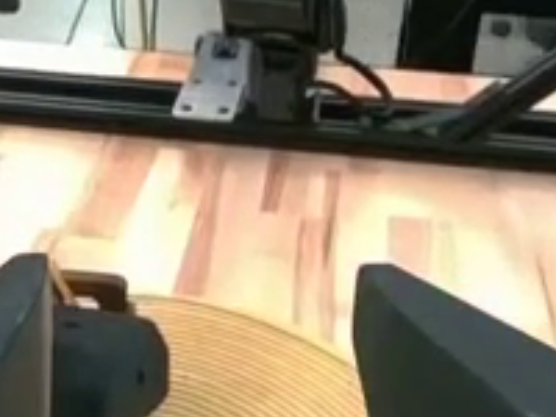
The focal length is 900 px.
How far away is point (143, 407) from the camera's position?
0.925 feet

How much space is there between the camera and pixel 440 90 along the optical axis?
2.680 feet

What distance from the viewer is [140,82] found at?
30.58 inches

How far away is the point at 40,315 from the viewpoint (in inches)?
3.57

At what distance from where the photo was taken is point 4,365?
3.00 inches

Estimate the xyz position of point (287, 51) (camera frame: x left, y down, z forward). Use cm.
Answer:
(-0.5, -12.2, 69.9)

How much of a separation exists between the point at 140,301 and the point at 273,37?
0.801ft

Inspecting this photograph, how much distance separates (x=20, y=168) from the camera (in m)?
0.669

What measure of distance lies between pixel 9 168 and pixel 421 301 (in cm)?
61.4

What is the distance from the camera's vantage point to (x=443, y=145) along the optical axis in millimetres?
723

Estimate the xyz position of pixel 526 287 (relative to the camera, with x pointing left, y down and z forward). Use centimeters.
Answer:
(-15.0, 4.8, 59.3)

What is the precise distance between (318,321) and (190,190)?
0.531 ft

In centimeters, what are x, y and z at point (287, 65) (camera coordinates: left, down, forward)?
(-0.5, -11.2, 70.8)

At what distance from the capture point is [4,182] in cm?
65.2

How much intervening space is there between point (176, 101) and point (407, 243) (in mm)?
232

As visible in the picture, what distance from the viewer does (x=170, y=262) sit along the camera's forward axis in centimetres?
58.5
